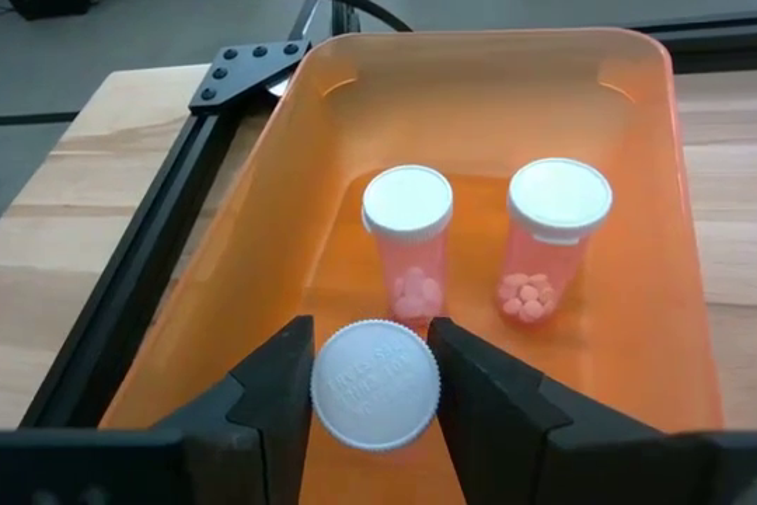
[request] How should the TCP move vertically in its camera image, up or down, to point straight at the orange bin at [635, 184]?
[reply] up
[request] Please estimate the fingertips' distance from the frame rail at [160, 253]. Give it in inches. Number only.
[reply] 5.5
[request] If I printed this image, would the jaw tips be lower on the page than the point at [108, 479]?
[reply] no
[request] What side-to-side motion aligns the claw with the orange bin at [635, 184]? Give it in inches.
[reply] right by 3.5
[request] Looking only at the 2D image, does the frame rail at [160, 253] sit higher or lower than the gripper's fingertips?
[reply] higher
